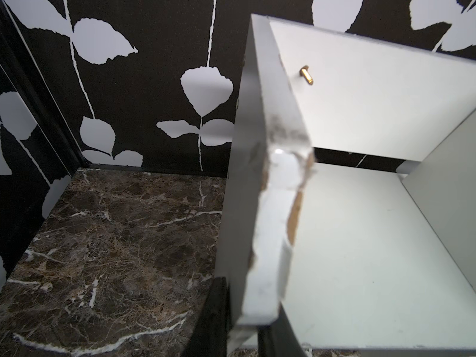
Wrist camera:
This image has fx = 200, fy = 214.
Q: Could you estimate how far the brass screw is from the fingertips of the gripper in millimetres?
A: 128 mm
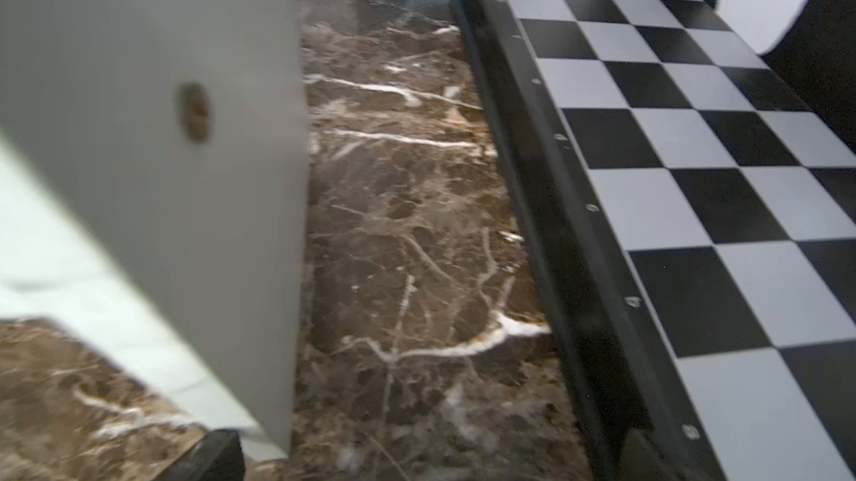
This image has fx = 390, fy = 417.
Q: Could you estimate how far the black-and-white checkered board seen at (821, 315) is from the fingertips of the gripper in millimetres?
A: 151 mm
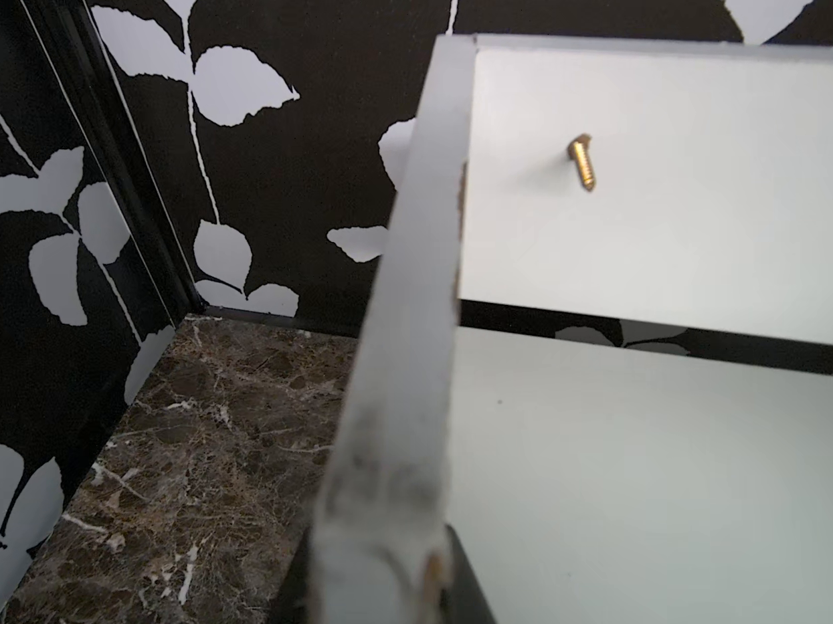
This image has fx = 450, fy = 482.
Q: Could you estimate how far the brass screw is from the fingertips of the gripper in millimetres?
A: 102 mm
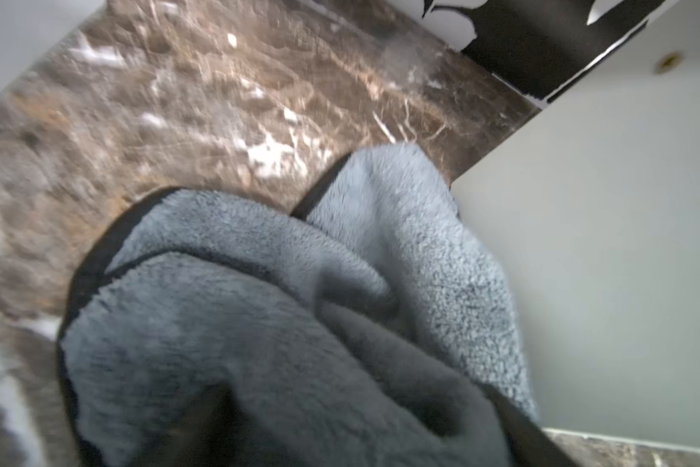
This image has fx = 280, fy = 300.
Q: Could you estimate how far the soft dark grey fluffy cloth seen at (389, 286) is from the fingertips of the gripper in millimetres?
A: 53 mm
